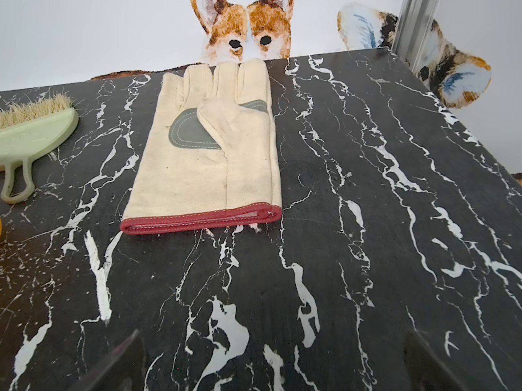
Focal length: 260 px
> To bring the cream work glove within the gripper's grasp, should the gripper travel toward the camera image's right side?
no
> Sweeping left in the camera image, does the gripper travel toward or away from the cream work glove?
toward
